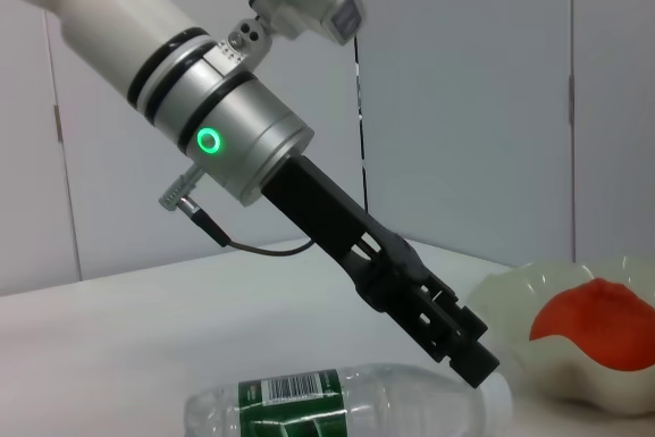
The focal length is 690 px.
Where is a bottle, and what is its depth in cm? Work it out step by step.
Position in the image: (367, 414)
Edges: (185, 414), (511, 414)
Size in pixels = 511 - 185 = 326 px
Physical size ≈ 17.3 cm
Distance = focal length * physical size / size in pixels = 690 * 17.3 / 326 = 36.6 cm
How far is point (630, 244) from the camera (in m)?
0.63
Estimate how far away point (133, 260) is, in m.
0.84
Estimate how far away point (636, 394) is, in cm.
40.4
